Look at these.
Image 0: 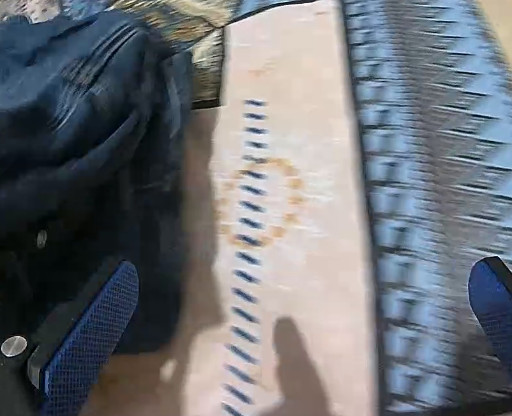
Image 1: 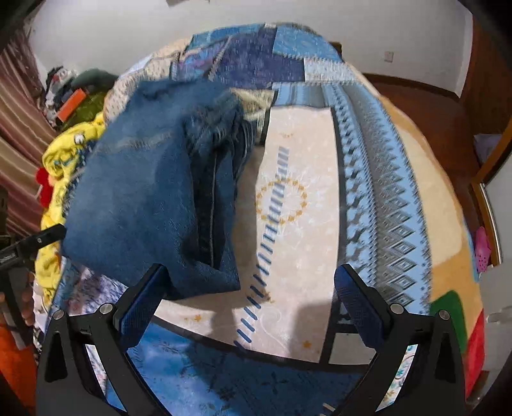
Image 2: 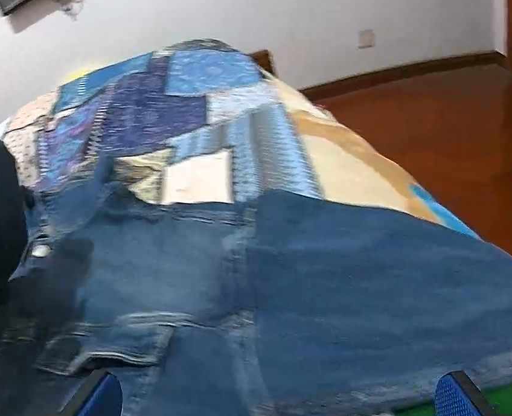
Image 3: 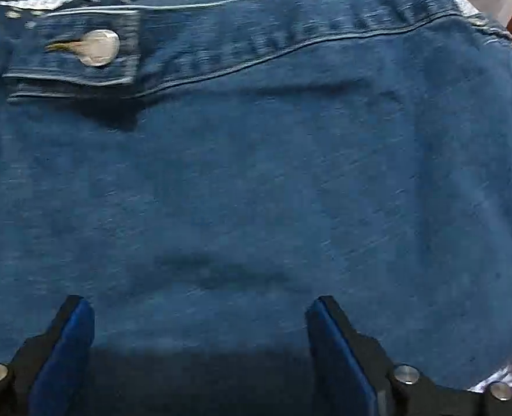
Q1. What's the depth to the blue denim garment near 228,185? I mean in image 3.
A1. 13.8 centimetres

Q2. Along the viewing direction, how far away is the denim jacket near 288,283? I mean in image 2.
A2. 25.8 centimetres

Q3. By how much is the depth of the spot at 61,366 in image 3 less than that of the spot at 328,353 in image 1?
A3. 3.3 centimetres

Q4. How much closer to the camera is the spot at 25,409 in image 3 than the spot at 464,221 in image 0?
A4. 9.1 centimetres

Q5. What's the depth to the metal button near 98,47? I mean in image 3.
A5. 12.7 centimetres

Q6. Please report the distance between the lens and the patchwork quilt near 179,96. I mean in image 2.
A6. 70.2 centimetres

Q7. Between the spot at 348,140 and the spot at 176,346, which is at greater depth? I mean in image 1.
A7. the spot at 348,140

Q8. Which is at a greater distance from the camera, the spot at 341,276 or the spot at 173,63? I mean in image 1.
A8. the spot at 173,63

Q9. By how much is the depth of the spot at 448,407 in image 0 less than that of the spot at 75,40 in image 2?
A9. 120.3 centimetres

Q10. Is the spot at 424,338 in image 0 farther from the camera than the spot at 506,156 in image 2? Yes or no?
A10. no

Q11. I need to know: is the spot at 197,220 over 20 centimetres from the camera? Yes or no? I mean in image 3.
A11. no

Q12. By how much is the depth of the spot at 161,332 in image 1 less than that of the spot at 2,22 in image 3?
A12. 5.0 centimetres

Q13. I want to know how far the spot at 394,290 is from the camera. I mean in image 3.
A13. 12.5 centimetres

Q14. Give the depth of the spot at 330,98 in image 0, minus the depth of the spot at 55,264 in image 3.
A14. 9.2 centimetres

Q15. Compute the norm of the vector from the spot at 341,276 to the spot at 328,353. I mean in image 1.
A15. 6.9 centimetres

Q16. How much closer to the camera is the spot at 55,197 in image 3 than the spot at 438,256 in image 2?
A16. 13.1 centimetres

